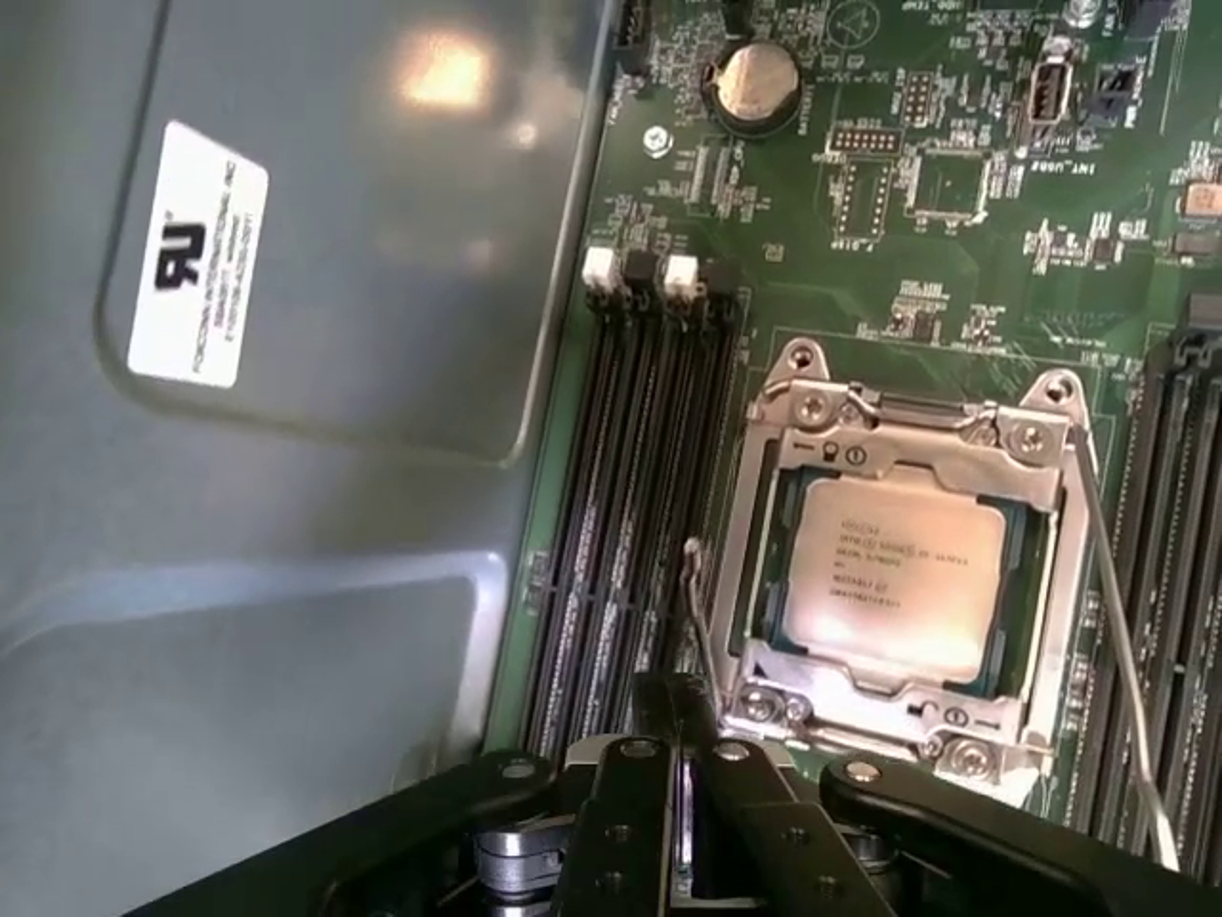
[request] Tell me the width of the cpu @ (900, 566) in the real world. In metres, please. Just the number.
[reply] 0.04
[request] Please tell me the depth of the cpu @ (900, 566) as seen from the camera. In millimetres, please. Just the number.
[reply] 164
